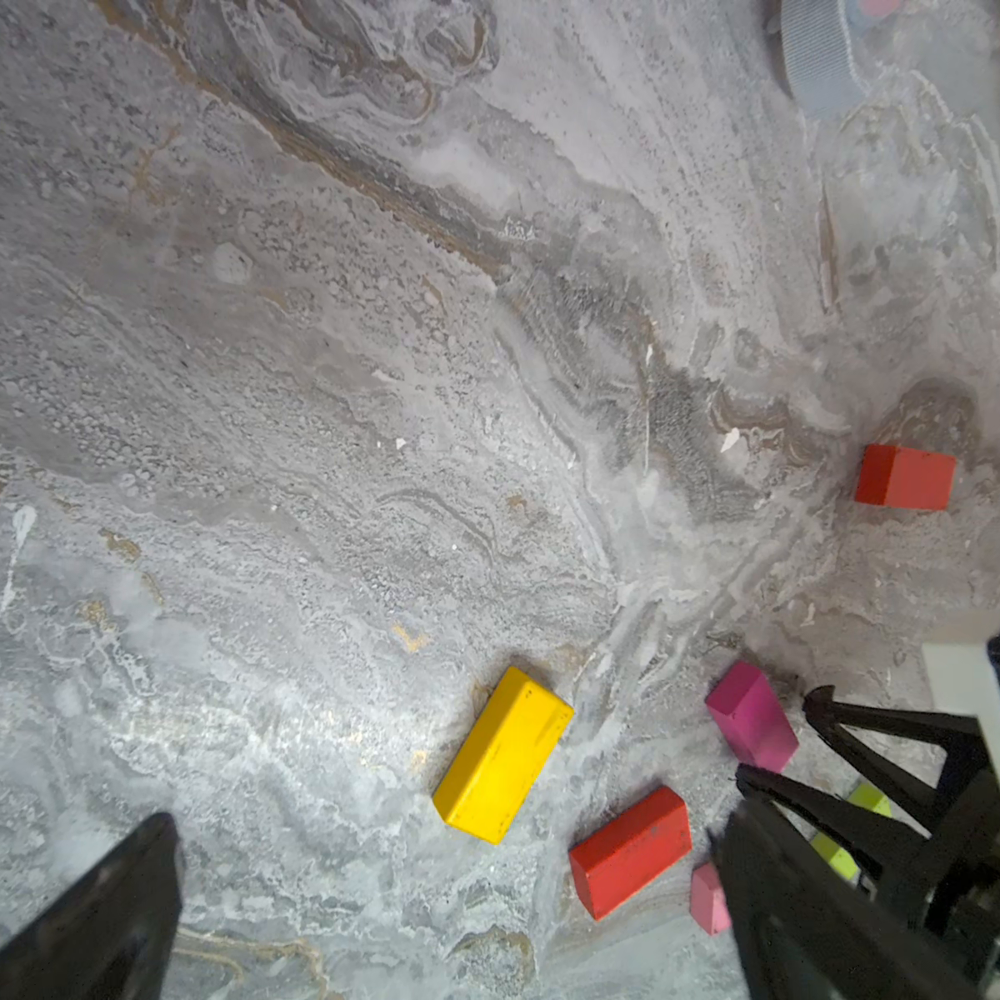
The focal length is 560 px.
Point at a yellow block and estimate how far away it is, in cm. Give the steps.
Position in the image: (481, 793)
Opposite edges: (468, 738), (536, 777)
Span in pixels = sqrt((536 - 468)**2 + (777 - 738)**2) = 78 px
Physical span ~ 3.2 cm
Distance = focal length * physical span / span in pixels = 560 * 3.2 / 78 = 23.0 cm
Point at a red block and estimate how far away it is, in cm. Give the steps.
Position in the image: (642, 842)
Opposite edges: (576, 891), (687, 813)
Span in pixels = sqrt((687 - 576)**2 + (891 - 813)**2) = 136 px
Physical span ~ 6.3 cm
Distance = focal length * physical span / span in pixels = 560 * 6.3 / 136 = 25.9 cm
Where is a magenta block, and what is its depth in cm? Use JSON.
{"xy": [742, 702], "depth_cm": 26.9}
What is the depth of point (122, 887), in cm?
7.5
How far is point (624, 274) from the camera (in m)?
0.215
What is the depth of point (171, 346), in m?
0.157
